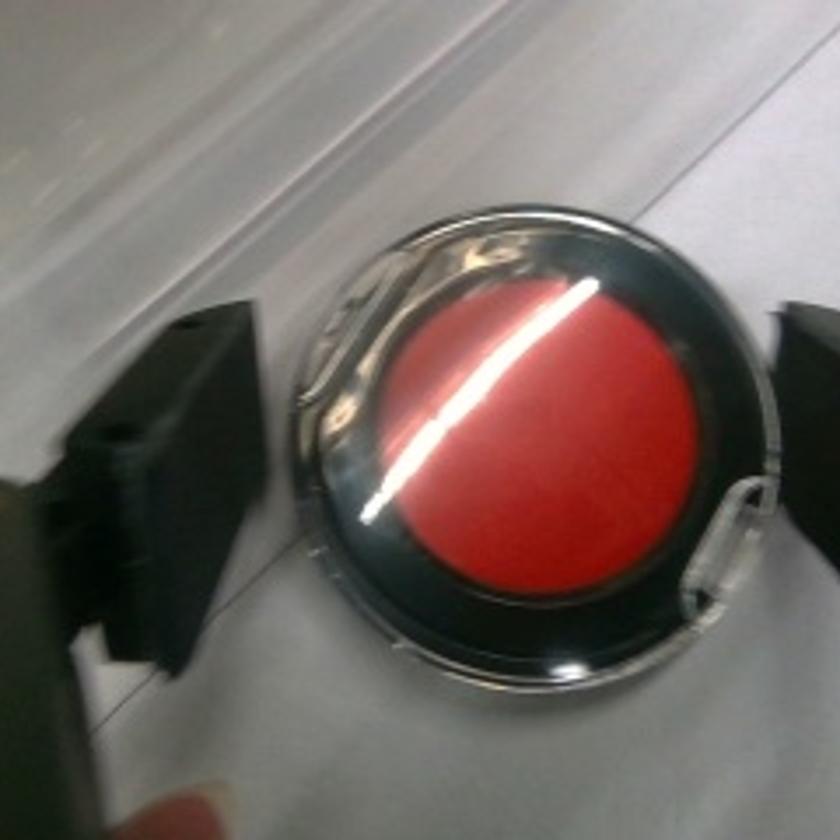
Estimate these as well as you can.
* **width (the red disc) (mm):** 40
